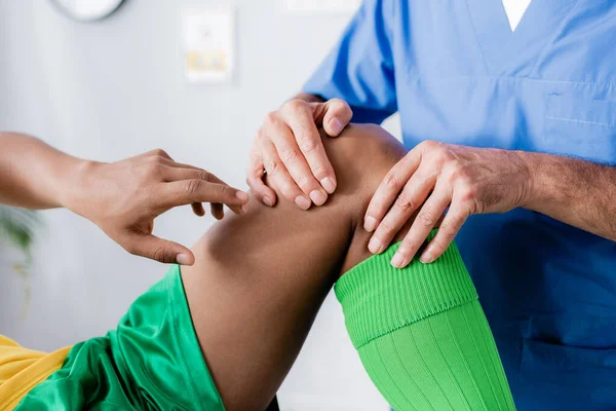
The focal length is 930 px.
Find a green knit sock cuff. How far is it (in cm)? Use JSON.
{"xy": [400, 293], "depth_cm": 84.4}
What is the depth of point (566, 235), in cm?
103.2
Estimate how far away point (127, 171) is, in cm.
92.3
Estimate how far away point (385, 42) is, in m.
1.223
